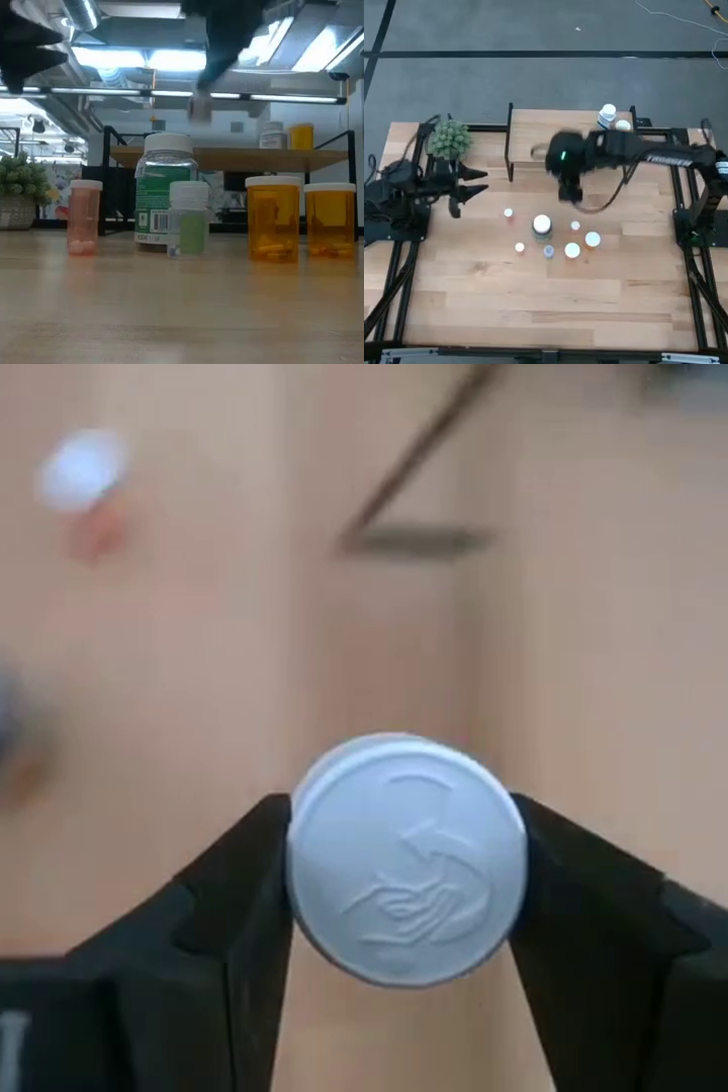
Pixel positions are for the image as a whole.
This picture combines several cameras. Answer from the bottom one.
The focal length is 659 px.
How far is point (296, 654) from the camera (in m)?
0.335
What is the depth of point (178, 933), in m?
0.065
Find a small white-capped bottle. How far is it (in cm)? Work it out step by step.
Pixel: (405, 884)
Opposite edges: (407, 735), (407, 988)
Span in pixels = 988 - 735 = 253 px
Physical span ≈ 3.5 cm
Depth = focal length × physical span / span in pixels = 659 × 3.5 / 253 = 9.1 cm
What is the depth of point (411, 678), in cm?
34.9
